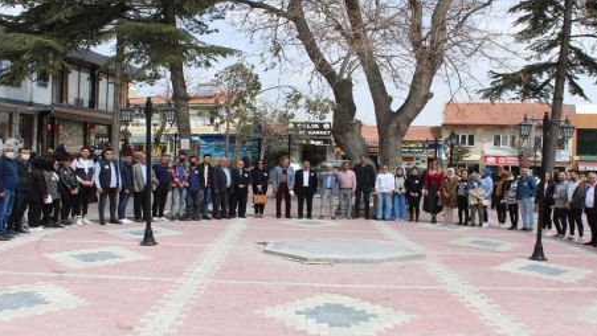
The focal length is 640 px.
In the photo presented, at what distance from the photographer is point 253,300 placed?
26.3 feet

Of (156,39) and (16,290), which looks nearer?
(16,290)

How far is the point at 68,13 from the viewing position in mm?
22328

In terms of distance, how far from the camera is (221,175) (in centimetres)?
1742

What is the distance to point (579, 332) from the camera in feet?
22.6

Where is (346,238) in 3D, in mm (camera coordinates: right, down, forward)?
(1014, 1499, 13574)

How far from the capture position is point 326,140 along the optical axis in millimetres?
47263

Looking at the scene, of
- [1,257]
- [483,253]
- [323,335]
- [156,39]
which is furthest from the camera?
[156,39]

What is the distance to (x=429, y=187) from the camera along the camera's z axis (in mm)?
18725

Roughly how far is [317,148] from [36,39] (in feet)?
90.1

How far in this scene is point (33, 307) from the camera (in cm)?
740

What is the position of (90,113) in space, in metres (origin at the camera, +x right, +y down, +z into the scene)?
(-12.37, -3.29, 38.79)

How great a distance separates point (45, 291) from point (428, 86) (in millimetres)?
15735

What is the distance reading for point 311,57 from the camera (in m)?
21.7

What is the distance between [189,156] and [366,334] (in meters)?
12.5

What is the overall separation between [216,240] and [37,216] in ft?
13.0

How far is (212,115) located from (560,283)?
35.9 m

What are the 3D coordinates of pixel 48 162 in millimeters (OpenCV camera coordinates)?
(-5220, -129, 13676)

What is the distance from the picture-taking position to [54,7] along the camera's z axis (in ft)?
75.5

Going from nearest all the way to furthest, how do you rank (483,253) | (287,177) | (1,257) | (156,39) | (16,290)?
(16,290) < (1,257) < (483,253) < (287,177) < (156,39)

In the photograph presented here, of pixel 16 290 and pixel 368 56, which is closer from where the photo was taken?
pixel 16 290

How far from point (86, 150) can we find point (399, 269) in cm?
798

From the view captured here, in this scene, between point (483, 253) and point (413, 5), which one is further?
point (413, 5)
